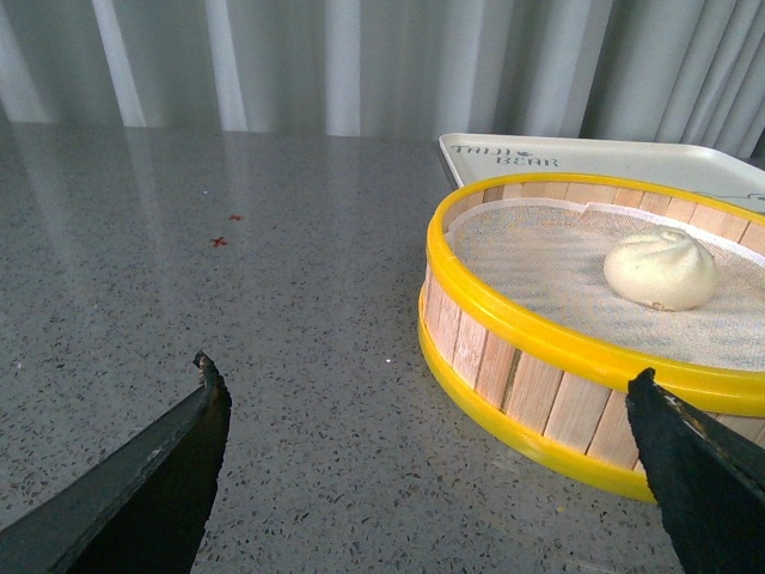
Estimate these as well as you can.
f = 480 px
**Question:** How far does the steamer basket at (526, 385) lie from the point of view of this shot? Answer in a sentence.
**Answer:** The distance between the lens and the steamer basket at (526, 385) is 19.6 centimeters.

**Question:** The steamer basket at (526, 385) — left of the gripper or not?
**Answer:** no

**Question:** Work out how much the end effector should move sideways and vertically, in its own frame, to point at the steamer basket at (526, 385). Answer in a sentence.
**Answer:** In the tool frame, pointing the fingers straight at the steamer basket at (526, 385) calls for a shift of 5.1 centimeters to the right and 6.1 centimeters down.

